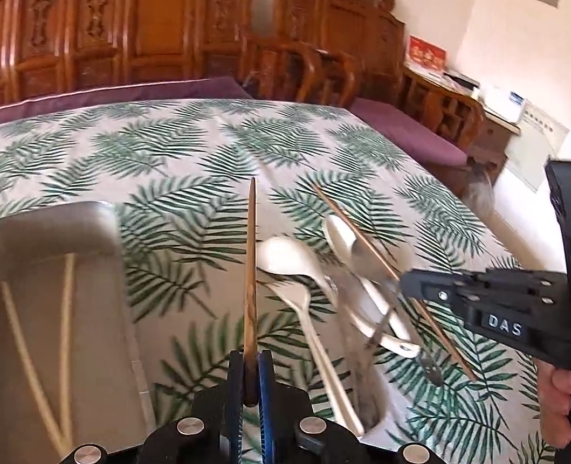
Operator: Of point (x=109, y=165) and the grey tray seen at (x=117, y=289), which has the smaller depth?
Robot: grey tray seen at (x=117, y=289)
Operator: From the camera, how far is point (x=348, y=15) (centimetres)? No need to be exact. Digits only.
Robot: 127
Operator: what is distance between point (x=279, y=322) and the grey tray seen at (x=117, y=289)
Use centimetres. No need to be exact. Digits only.
Robot: 13
Operator: Does the camera see point (x=279, y=322) from a shorter distance than point (x=339, y=259)?
Robot: yes
